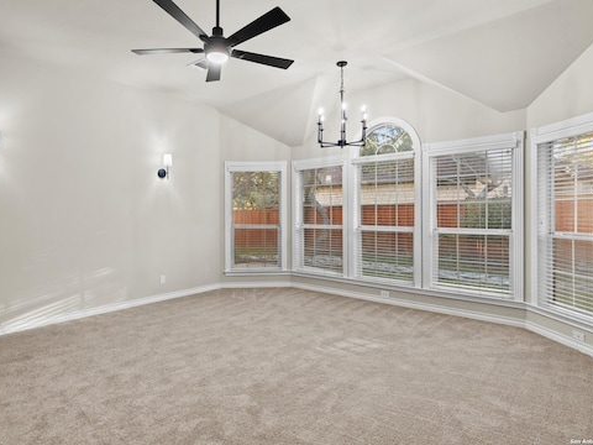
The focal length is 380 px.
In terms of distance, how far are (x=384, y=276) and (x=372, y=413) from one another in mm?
3245

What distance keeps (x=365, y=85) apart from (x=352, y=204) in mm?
1702

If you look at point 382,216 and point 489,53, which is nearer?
point 489,53

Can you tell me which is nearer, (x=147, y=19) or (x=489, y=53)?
(x=147, y=19)

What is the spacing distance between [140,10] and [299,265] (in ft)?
14.5

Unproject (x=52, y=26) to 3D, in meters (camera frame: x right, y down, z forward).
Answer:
(-2.29, -1.84, 3.43)

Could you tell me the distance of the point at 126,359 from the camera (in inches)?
130

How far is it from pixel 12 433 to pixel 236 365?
1.60 m

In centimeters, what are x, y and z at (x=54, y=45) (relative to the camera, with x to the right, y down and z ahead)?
(-251, -184, 379)

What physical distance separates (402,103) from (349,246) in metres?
2.16

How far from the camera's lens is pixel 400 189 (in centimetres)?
548

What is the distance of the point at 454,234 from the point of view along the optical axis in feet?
16.6

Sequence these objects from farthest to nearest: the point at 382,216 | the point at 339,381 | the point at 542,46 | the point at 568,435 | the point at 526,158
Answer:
the point at 382,216, the point at 526,158, the point at 542,46, the point at 339,381, the point at 568,435

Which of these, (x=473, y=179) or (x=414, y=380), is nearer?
(x=414, y=380)

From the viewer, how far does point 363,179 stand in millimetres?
5837

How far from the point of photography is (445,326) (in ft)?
14.7

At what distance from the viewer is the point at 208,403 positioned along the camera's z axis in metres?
2.56

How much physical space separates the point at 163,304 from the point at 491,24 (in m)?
4.96

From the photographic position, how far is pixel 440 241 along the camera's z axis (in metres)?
5.19

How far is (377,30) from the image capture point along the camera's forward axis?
3.81m

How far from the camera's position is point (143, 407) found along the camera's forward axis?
97.6 inches

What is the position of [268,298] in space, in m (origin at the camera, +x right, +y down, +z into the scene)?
(-0.42, 1.13, 5.67)

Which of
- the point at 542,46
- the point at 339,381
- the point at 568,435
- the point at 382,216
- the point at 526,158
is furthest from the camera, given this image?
the point at 382,216
